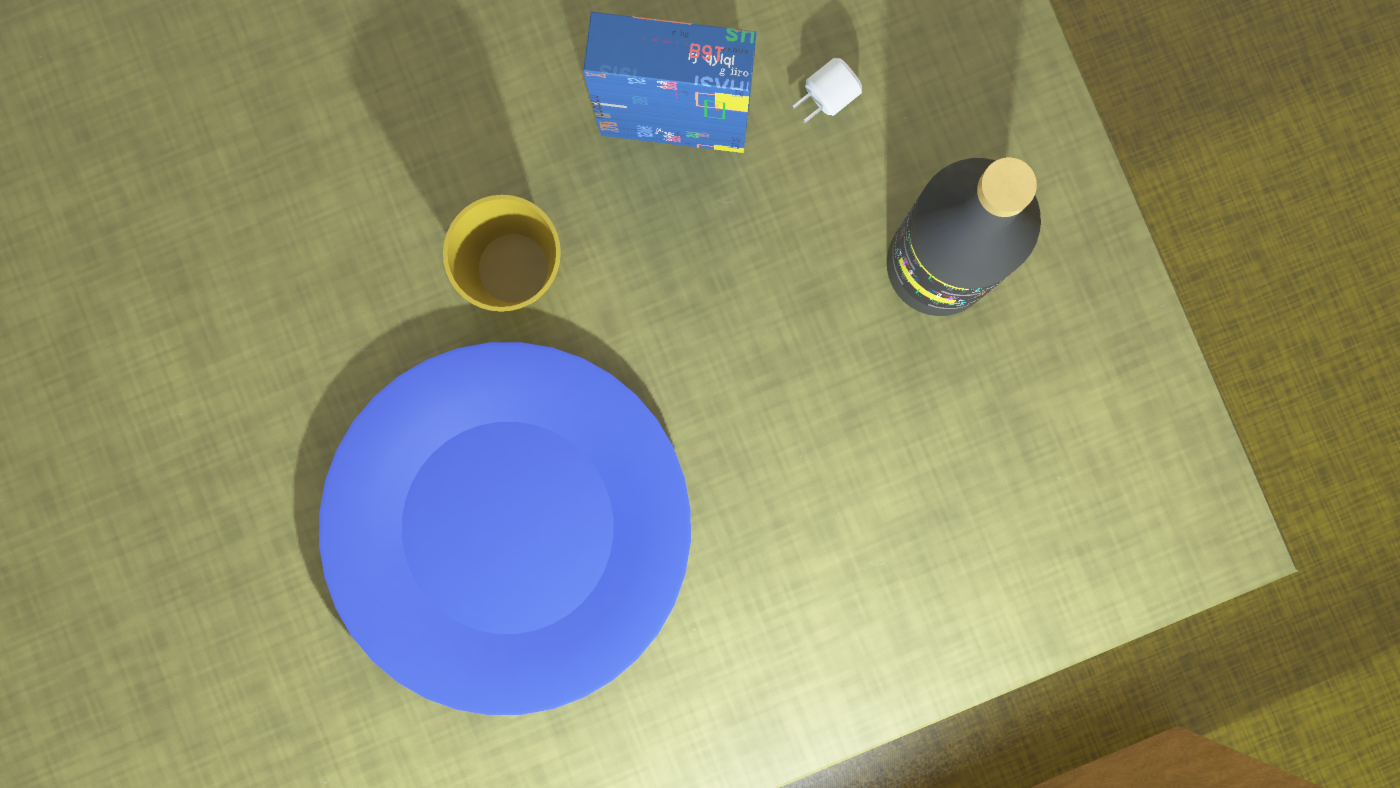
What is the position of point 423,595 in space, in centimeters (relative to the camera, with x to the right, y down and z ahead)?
(-19.3, 14.1, 129.1)

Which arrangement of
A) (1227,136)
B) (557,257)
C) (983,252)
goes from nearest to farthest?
(983,252) < (557,257) < (1227,136)

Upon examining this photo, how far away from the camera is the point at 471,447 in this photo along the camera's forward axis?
4.259 ft

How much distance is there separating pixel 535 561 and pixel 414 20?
1.300 ft

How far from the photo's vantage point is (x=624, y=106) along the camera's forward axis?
3.981ft

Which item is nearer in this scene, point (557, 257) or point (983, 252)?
point (983, 252)

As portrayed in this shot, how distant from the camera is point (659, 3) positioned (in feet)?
4.345

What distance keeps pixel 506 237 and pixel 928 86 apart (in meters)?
0.319

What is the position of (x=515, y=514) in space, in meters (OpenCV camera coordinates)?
(-0.129, 0.084, 1.295)

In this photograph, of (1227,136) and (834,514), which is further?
(1227,136)

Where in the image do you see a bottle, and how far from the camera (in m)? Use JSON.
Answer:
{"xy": [964, 234], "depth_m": 1.084}

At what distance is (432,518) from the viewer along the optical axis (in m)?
1.295

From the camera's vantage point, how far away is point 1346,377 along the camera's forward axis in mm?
1989

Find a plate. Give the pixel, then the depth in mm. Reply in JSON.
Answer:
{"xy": [505, 528], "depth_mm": 1294}

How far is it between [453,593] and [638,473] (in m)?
0.154

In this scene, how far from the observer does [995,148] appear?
51.81 inches

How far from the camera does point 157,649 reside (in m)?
1.293

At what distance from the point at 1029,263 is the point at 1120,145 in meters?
0.754

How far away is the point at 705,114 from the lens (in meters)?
1.208
